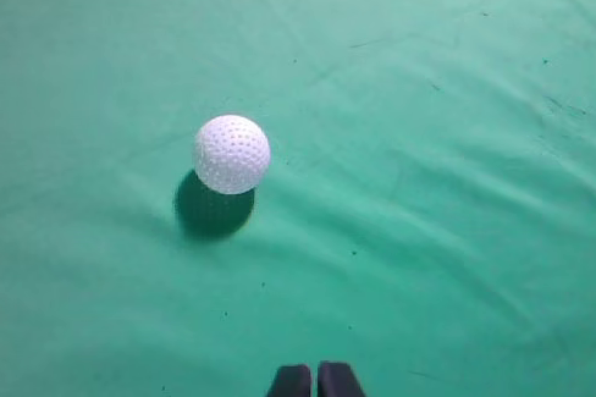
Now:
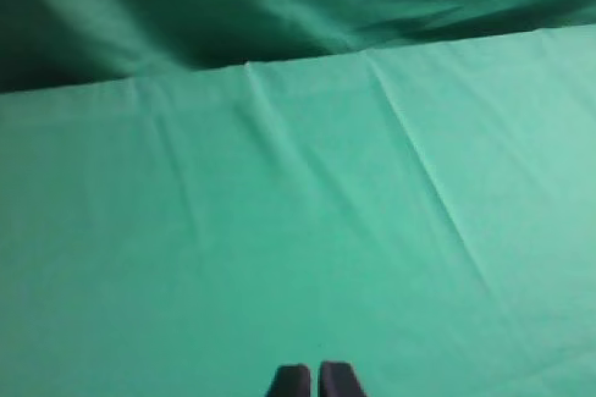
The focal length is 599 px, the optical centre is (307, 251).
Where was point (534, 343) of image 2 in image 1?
[315, 45]
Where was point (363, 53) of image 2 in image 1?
out of view
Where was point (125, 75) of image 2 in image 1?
out of view
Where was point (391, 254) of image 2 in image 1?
out of view
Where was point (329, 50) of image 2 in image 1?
out of view
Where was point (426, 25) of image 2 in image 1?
out of view
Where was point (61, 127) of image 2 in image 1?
out of view
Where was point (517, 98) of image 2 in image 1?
out of view
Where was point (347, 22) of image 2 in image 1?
out of view
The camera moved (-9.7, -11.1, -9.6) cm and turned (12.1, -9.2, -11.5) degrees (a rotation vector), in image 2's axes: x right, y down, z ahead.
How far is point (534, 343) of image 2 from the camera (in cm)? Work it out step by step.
Match in image 1: (315, 45)
Lens distortion: small
With the camera's turn undone = (315, 45) rotated by (-12.1, 9.2, 11.5) degrees = (437, 191)
Shift in y = 191 - 343 = -152 px
Pixels from centre = 191 - 251 = -60 px
Depth = (focal length * move down - pixels from centre * move ahead) / shift = (599 * (-11.1) - (-60) * (-9.6)) / (-152) = (-6648.9 - 576) / (-152) = -7224.9 / (-152) = 47.5 cm
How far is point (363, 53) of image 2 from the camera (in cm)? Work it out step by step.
Match in image 1: out of view, so can't triangulate
Depth by eye: about 63.0 cm
